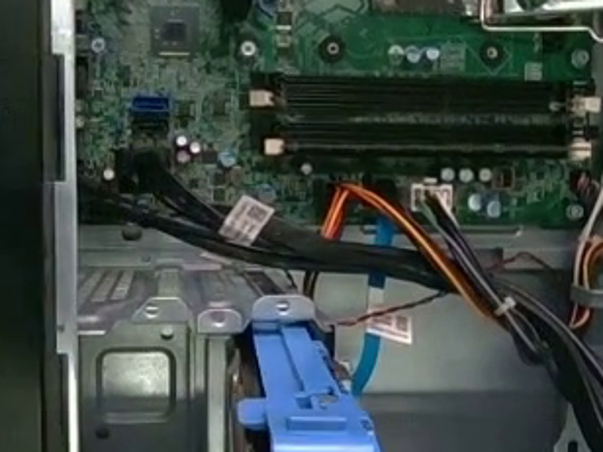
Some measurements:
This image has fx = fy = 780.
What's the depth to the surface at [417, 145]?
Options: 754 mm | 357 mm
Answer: 357 mm
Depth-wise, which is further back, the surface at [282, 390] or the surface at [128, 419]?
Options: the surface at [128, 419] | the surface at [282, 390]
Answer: the surface at [128, 419]
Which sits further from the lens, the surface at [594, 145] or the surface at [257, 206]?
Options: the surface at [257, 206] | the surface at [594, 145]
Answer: the surface at [594, 145]
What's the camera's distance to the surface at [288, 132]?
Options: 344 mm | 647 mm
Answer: 344 mm
